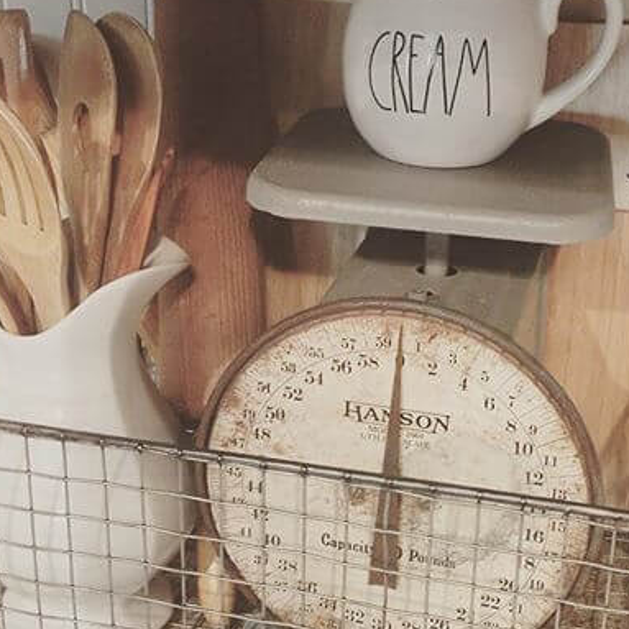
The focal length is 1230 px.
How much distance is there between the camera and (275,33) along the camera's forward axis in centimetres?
95

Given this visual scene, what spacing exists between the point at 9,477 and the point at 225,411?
0.14 meters

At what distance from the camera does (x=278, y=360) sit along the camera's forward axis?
743 millimetres

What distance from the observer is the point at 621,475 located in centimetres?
95

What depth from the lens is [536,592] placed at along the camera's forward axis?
28.7 inches

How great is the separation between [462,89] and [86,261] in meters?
0.25

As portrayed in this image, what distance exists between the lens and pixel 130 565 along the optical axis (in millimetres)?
764

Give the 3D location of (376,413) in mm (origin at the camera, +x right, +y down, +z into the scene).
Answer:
(38, 59, 739)

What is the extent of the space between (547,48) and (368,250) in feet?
0.59

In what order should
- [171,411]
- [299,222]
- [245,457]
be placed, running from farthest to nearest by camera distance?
[299,222] → [171,411] → [245,457]

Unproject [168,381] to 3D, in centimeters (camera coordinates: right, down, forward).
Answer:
(-11, 5, 91)

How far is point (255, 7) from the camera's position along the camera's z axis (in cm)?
92

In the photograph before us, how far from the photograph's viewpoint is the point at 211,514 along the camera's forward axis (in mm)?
769

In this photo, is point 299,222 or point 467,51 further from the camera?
point 299,222

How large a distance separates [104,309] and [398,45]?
0.77 feet

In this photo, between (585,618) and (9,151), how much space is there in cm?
50

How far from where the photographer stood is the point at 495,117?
0.74m

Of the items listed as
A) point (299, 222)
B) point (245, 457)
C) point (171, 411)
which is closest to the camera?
point (245, 457)

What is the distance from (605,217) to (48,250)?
0.32m

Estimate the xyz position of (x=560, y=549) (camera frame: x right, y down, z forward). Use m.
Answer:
(0.15, 0.14, 0.73)

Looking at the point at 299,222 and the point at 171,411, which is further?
the point at 299,222

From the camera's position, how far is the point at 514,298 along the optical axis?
0.79 meters

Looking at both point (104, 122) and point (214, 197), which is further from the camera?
point (214, 197)
